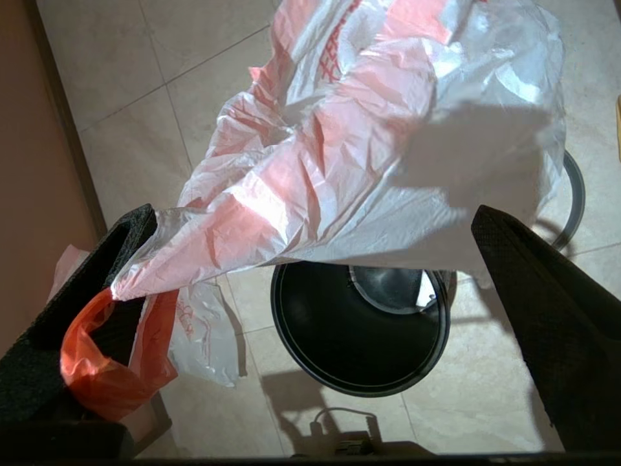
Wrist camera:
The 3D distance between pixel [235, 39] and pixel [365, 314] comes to 639 mm.
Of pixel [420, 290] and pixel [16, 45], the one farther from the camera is pixel [16, 45].
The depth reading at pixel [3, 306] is 771 mm.
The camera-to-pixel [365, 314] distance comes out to 819 mm.
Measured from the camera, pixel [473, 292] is 787 mm away.
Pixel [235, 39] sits 893 mm from the camera.
